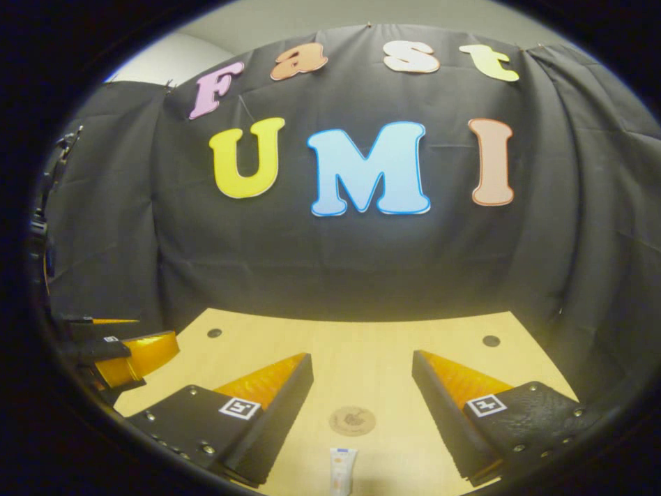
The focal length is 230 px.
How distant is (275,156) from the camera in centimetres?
69.9

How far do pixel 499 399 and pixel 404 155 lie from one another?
2.238 feet

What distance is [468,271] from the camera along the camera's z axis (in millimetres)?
625

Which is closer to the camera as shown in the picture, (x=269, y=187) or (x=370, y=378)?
(x=370, y=378)

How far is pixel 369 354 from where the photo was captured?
0.52 metres

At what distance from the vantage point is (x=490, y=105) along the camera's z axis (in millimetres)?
461

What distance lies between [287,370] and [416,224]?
2.019 ft

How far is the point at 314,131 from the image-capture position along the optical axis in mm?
649

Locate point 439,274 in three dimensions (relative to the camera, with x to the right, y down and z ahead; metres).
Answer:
(0.348, 0.097, 0.655)

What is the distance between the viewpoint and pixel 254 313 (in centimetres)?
88.0

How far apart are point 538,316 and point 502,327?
0.30m

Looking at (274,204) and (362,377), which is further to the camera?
(274,204)

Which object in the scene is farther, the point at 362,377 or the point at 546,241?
the point at 546,241

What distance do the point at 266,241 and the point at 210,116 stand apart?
679 millimetres

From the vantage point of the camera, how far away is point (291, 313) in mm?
839

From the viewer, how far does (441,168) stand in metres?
0.57

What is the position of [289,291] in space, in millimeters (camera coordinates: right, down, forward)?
(-155, 183, 813)

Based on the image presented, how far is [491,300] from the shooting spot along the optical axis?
2.049 feet

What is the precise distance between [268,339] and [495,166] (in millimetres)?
941

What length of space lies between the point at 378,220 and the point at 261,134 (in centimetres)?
54.9

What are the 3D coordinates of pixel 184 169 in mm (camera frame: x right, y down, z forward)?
(-624, -362, 736)
